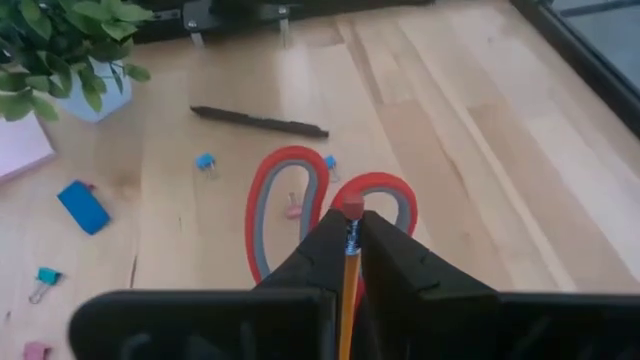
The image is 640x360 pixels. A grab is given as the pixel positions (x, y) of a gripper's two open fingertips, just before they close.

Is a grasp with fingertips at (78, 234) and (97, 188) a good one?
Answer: No

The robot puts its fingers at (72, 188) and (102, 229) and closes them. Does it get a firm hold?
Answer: No

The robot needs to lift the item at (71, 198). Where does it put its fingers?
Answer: [[52, 225], [119, 192]]

